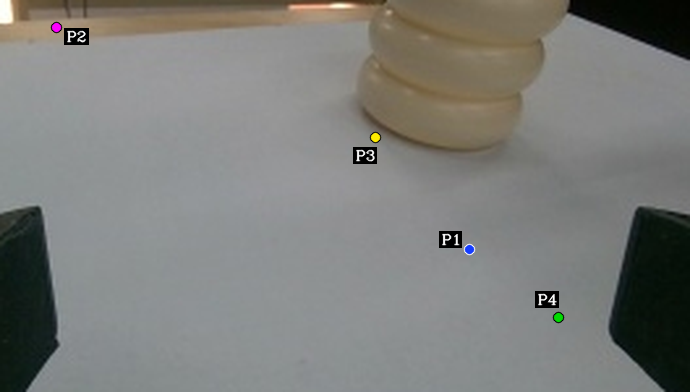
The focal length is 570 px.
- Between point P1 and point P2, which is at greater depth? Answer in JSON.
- {"value": "point P2"}
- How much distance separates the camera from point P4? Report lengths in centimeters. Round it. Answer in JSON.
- {"value_cm": 24}
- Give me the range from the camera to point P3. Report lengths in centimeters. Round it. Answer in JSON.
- {"value_cm": 35}
